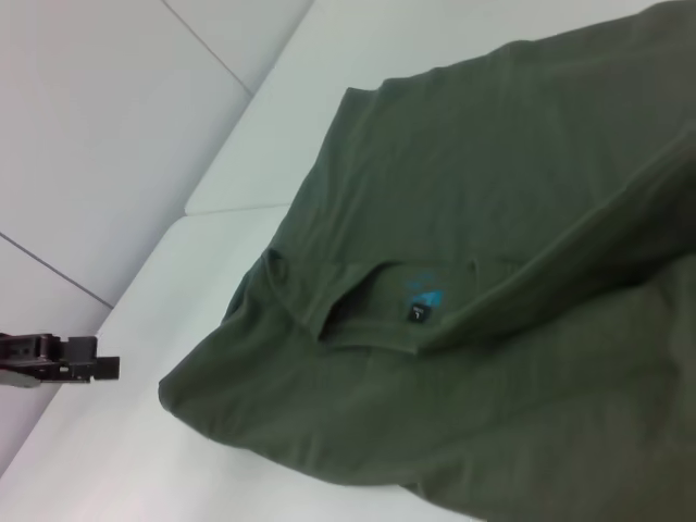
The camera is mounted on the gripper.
<question>depth from camera for the collar seen at [370, 300]
Use cm. A rough figure will do.</question>
<answer>53 cm</answer>
<question>Range to the shirt seen at [491, 325]? Use cm. A rough figure will do.</question>
<answer>40 cm</answer>
<question>camera to the spot at pixel [245, 95] distance pls
Use cm. A rough figure will do.</question>
<answer>105 cm</answer>
<question>Is it the case that the spot at pixel [378, 477] lies farther from the camera than the spot at pixel [537, 107]?</question>
<answer>No</answer>
<question>nearer the camera? the logo seen at [422, 300] or the worktop seen at [173, 325]</question>
<answer>The logo</answer>
<question>What depth does the camera see the spot at pixel [426, 24] at? Use cm. A rough figure will do.</question>
<answer>77 cm</answer>
<question>Who's closer to the camera, the spot at pixel [98, 99] or the spot at pixel [241, 429]?</question>
<answer>The spot at pixel [241, 429]</answer>
